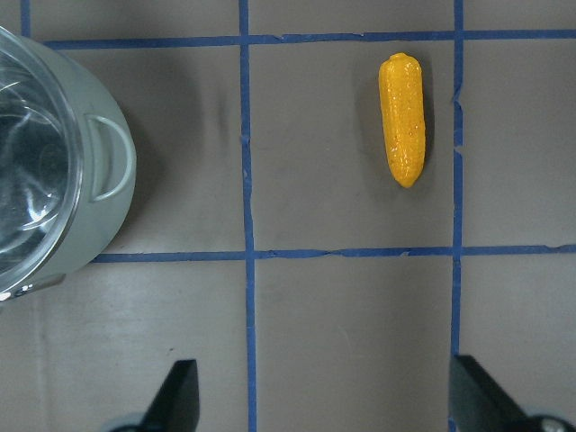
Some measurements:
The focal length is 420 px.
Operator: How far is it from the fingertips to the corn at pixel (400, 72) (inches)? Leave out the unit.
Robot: 13.7
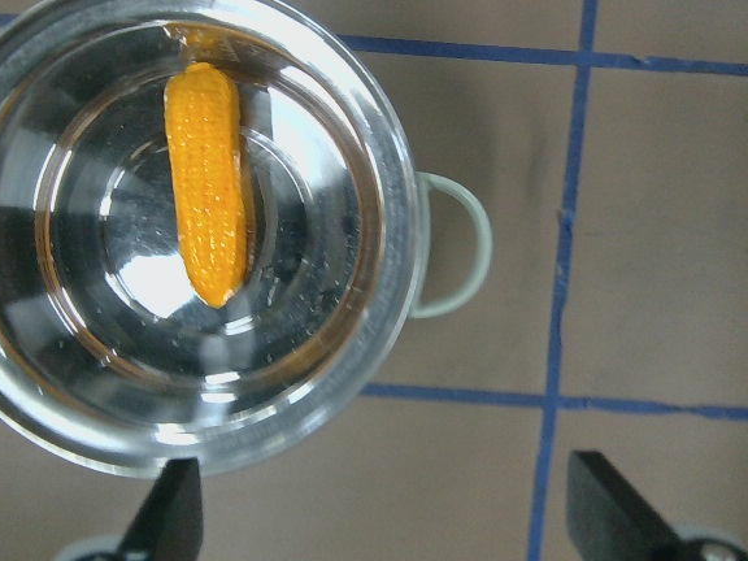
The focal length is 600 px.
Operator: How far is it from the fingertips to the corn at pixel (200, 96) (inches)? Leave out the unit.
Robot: 9.1
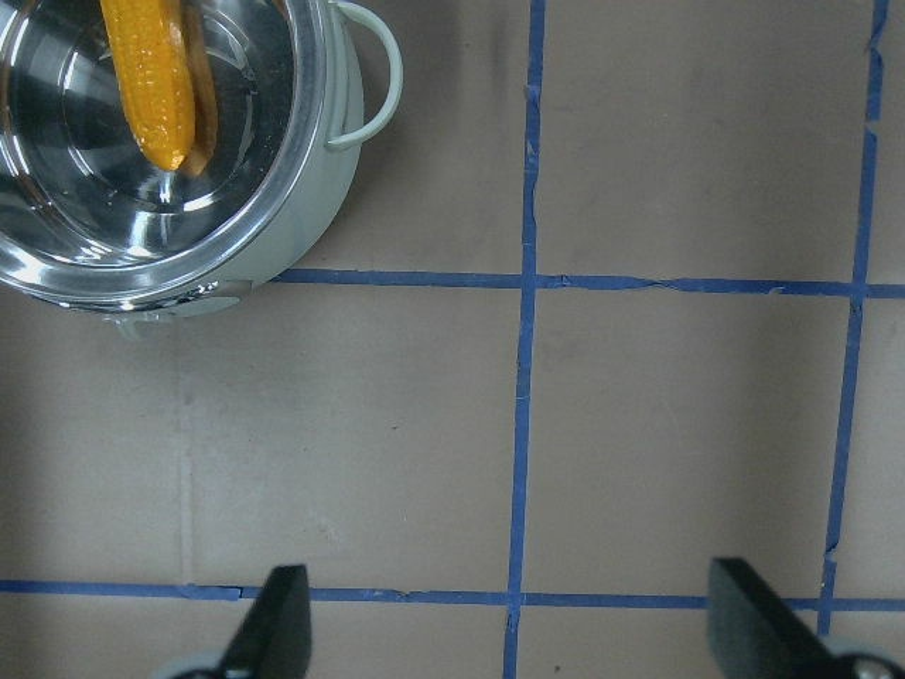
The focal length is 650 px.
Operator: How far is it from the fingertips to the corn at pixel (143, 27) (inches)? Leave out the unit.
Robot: 14.1
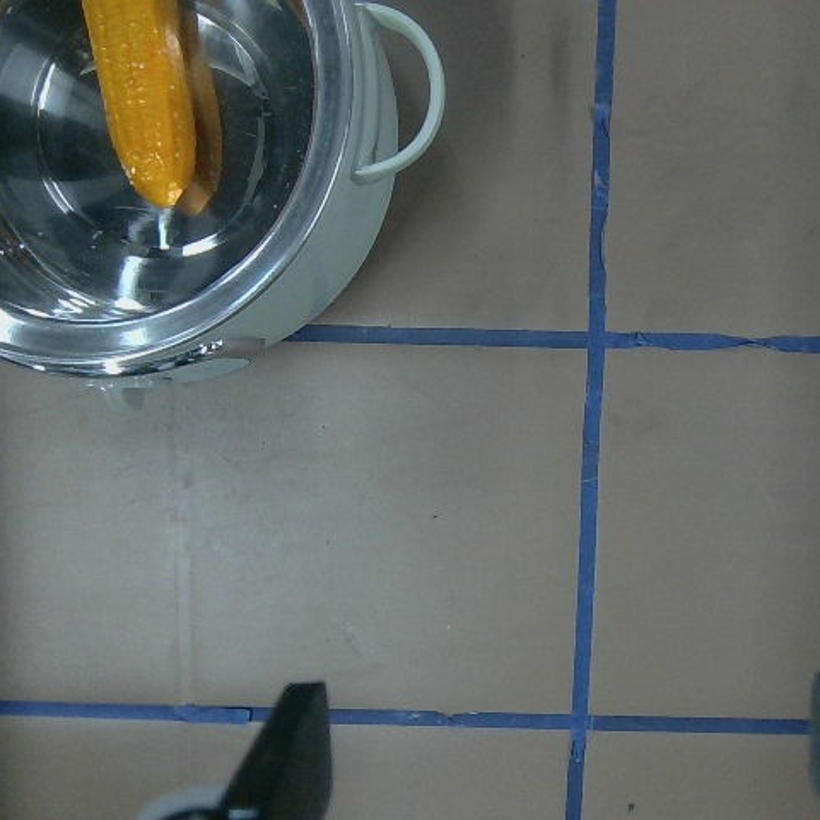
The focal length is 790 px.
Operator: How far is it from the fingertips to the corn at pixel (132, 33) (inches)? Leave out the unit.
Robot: 14.2
